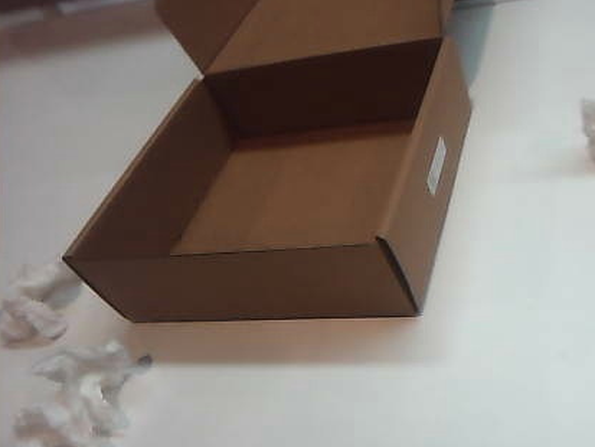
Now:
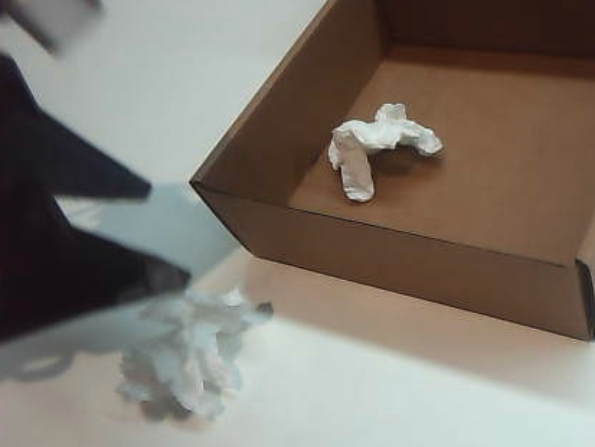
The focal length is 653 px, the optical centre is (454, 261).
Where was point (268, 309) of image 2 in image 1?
[147, 360]
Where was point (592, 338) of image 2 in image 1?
[416, 311]
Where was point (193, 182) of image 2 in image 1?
[66, 257]
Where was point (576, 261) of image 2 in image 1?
[376, 238]
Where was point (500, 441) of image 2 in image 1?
[352, 406]
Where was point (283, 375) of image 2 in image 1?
[164, 407]
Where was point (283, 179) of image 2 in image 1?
[151, 254]
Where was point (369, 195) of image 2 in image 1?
hidden
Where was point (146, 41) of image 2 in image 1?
[21, 178]
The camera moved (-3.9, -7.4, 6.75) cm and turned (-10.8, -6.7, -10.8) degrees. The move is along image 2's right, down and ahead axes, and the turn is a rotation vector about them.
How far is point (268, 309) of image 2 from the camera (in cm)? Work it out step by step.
In image 1: (147, 360)
Lens distortion: small
With the camera's turn undone = (147, 360) rotated by (10.8, 6.7, 10.8) degrees = (235, 186)
Parallax in y = 186 - 309 = -123 px
Pixels from centre = 186 - 261 = -75 px
Depth = (focal length * move down - pixels from centre * move ahead) / parallax = (653 * (-7.4) - (-75) * 6.75) / (-123) = (-4832.2 - (-506.25)) / (-123) = -4325.95 / (-123) = 35.2 cm
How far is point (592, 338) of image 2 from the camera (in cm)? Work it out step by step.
In image 1: (416, 311)
Lens distortion: small
With the camera's turn undone = (416, 311) rotated by (10.8, 6.7, 10.8) degrees = (495, 187)
Parallax in y = 187 - 338 = -151 px
Pixels from centre = 187 - 261 = -74 px
Depth = (focal length * move down - pixels from centre * move ahead) / parallax = (653 * (-7.4) - (-74) * 6.75) / (-151) = (-4832.2 - (-499.5)) / (-151) = -4332.7 / (-151) = 28.7 cm
